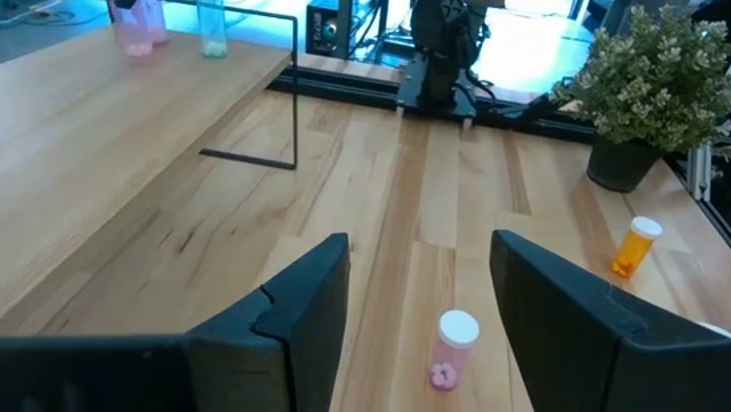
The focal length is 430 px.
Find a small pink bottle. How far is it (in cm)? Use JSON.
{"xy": [457, 324], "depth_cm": 28.9}
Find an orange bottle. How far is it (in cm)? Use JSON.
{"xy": [637, 244], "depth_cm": 41.6}
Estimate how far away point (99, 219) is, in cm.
21.2
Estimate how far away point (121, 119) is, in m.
0.293
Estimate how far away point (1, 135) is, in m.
0.262
